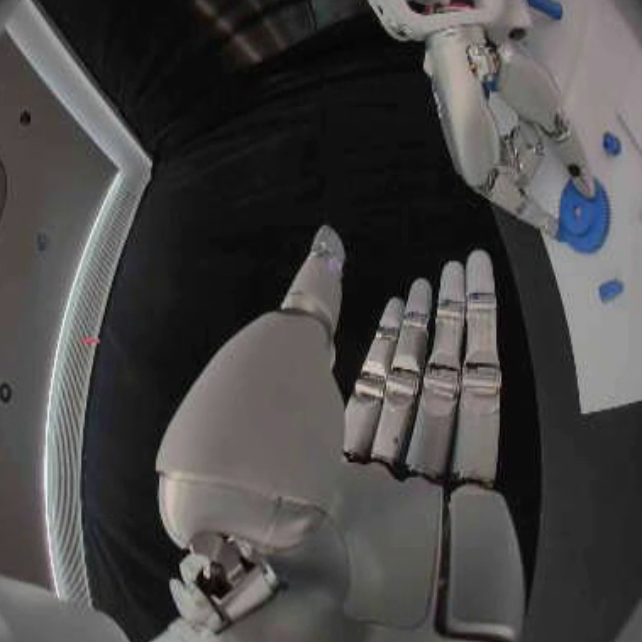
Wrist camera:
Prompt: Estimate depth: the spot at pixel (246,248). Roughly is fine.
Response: 32 in

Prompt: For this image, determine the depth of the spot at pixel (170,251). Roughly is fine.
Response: 38 in

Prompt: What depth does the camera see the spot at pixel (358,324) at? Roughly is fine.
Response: 25 in

